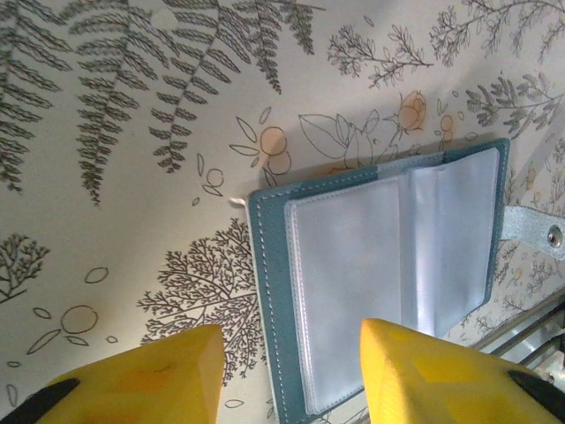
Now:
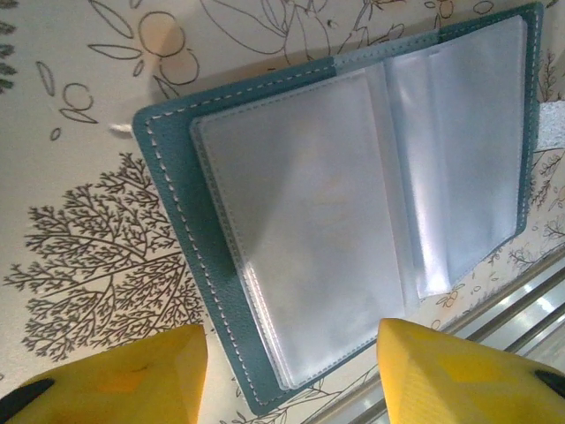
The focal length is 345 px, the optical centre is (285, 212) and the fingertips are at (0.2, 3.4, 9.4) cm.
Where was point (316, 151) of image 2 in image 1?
[359, 230]
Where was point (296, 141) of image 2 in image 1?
[348, 222]
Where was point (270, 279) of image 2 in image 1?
[315, 322]
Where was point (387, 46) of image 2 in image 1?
[410, 160]
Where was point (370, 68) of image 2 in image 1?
[400, 176]
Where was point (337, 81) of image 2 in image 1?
[379, 183]
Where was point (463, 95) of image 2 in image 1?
[456, 199]
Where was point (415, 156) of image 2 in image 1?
[421, 239]
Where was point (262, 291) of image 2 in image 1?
[308, 330]
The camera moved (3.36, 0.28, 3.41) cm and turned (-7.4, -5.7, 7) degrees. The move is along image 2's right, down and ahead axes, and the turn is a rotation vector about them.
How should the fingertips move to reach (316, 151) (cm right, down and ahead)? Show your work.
In image 1: (359, 230)
Lens distortion: small
Corrected for the turn = (359, 230) rotated by (7.4, 5.7, -7) degrees = (395, 174)
Disparity in x = 395 − 316 = 79 px
Pixels from centre = 395 − 285 = 110 px
Depth = (focal length × move right − pixels from centre × move ahead) ÷ disparity = (345 × 3.36 − 110 × 3.41) ÷ 79 = (1159.2 − 375.1) ÷ 79 = 784.1 ÷ 79 = 9.9 cm
Right of the camera = (x − centre x) × depth ÷ focal length = (316 − 285) × 9.9 ÷ 345 = 0.9 cm
Down from the camera = (y − centre y) × depth ÷ focal length = (151 − 212) × 9.9 ÷ 345 = -1.8 cm
From the fingertips = (right, down, depth) − fingertips = (0.9, -1.8, 9.9) − (0.2, 3.4, 9.4) = (0.7, -5.2, 0.5) cm
If I closed now, would that point be between the fingertips? no
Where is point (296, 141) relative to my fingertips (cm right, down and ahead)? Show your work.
In image 1: (348, 222)
Lens distortion: small
Corrected for the turn = (348, 222) rotated by (7.4, 5.7, -7) degrees = (383, 167)
Disparity in x = 383 − 296 = 87 px
Pixels from centre = 383 − 285 = 98 px
Depth = (focal length × move right − pixels from centre × move ahead) ÷ disparity = (345 × 3.36 − 98 × 3.41) ÷ 87 = (1159.2 − 334.18) ÷ 87 = 825.02 ÷ 87 = 9.5 cm
Right of the camera = (x − centre x) × depth ÷ focal length = (296 − 285) × 9.5 ÷ 345 = 0.3 cm
Down from the camera = (y − centre y) × depth ÷ focal length = (141 − 212) × 9.5 ÷ 345 = -2.0 cm
From the fingertips = (right, down, depth) − fingertips = (0.3, -2.0, 9.5) − (0.2, 3.4, 9.4) = (0.1, -5.4, 0.1) cm
If I closed now, would that point be between the fingertips? no
